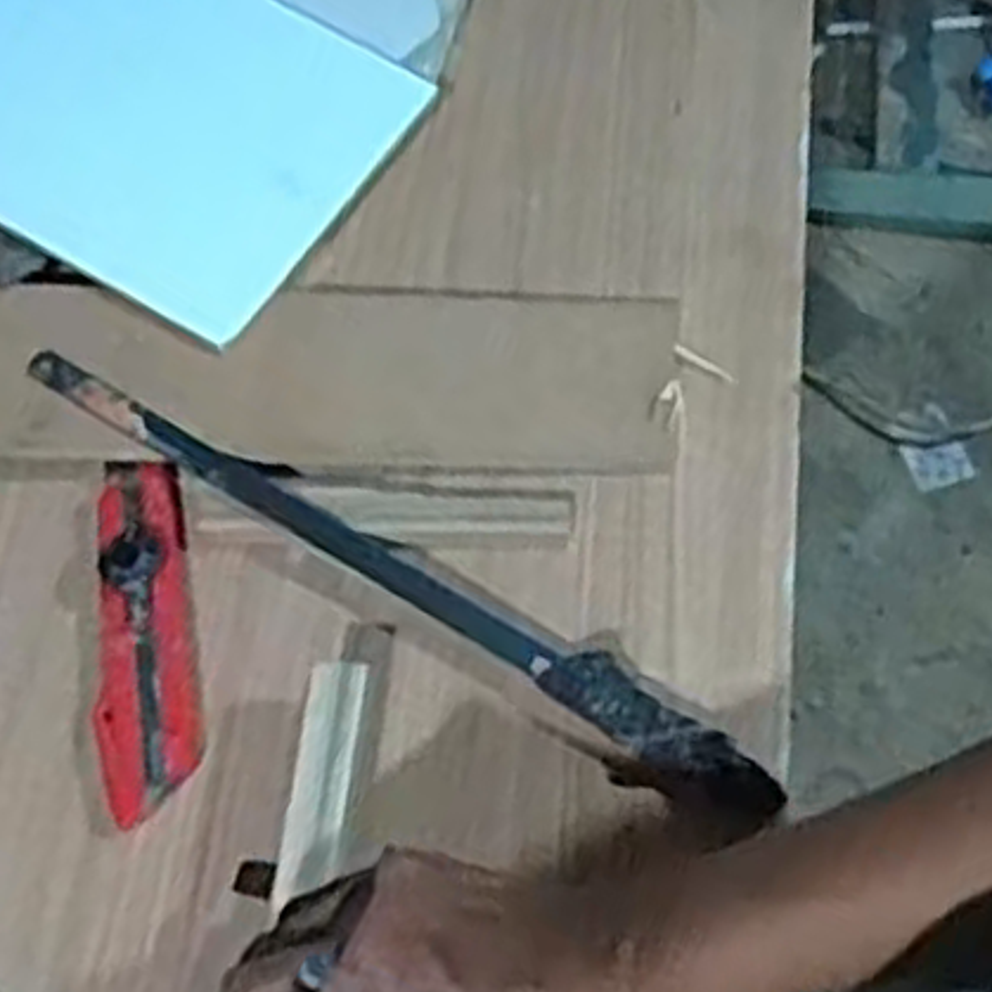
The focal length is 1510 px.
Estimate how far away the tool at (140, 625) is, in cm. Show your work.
Edges: (147, 464), (147, 820)
True size across the line of sight ≈ 12.6 cm
Size in pixels = 820 − 464 = 356 px
Depth = focal length × true size ÷ size in pixels = 1510 × 12.6 ÷ 356 = 53.4 cm
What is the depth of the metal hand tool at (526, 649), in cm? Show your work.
Edges: (49, 351), (740, 824)
True size across the line of sight ≈ 29.9 cm
Size in pixels = √((740 − 49)² + (824 − 351)²) = 837 px
Depth = focal length × true size ÷ size in pixels = 1510 × 29.9 ÷ 837 = 53.9 cm
